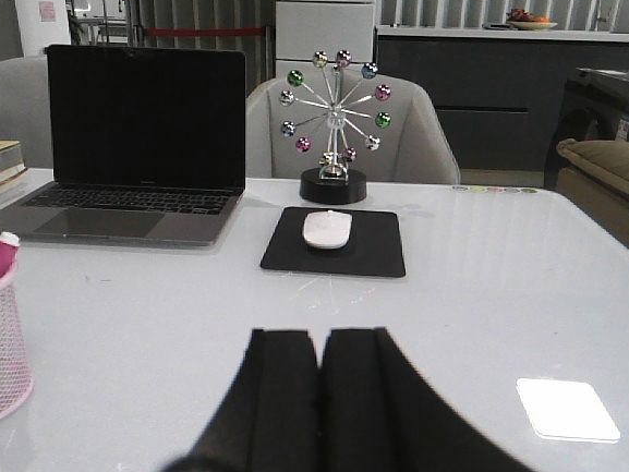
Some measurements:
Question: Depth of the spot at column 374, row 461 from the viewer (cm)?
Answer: The spot at column 374, row 461 sits 8.0 centimeters from the camera.

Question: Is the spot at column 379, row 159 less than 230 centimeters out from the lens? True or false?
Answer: True

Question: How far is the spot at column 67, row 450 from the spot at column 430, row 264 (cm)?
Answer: The 3D distance between the spot at column 67, row 450 and the spot at column 430, row 264 comes to 40.9 centimeters.

